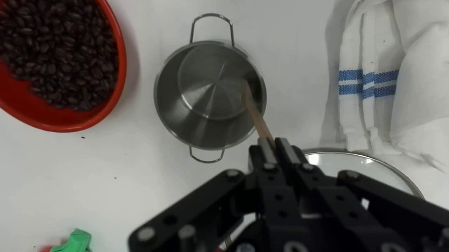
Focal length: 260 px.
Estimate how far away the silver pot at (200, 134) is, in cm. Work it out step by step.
Actual span ≈ 10.4 cm
Opposite edges: (157, 114), (251, 61)
Span in the image = √((251 - 157)² + (114 - 61)²) = 108 px
Distance from the camera = focal length × actual span / span in the image = 260 × 10.4 / 108 = 25.0 cm
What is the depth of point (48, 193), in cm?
37.7
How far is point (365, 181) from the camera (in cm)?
11.8
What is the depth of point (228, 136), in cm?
25.4
